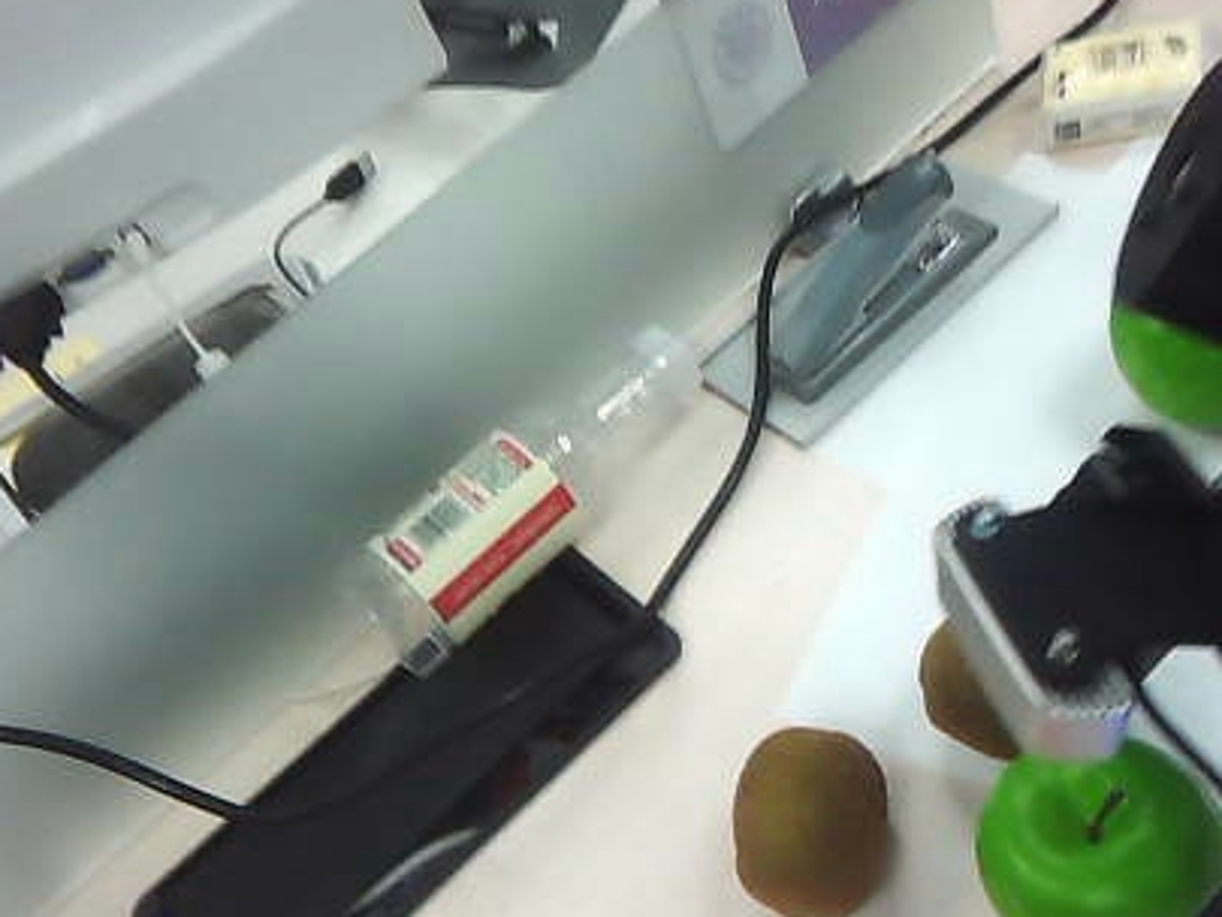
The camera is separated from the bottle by 62.5 centimeters.
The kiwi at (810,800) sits 49.2 centimeters from the camera.
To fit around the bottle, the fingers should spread 6.4 centimeters.
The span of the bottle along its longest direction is 19.9 centimeters.
